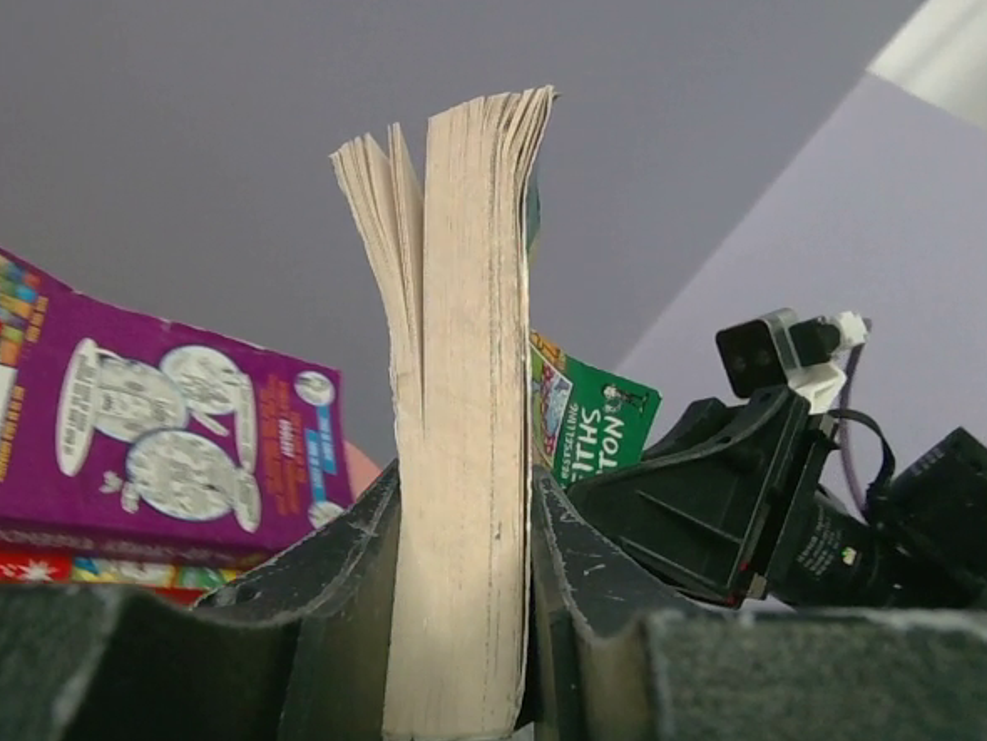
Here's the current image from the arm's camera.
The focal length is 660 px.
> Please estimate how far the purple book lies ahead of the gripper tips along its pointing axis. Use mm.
93 millimeters
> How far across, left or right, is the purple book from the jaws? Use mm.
left 161 millimeters
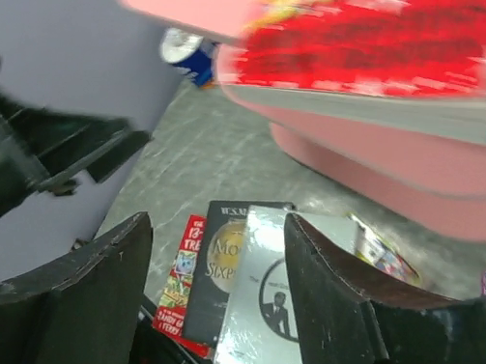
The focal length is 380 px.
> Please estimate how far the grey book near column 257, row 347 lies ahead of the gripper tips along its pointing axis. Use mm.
57 millimeters
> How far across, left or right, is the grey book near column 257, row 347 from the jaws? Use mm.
right 39 millimeters
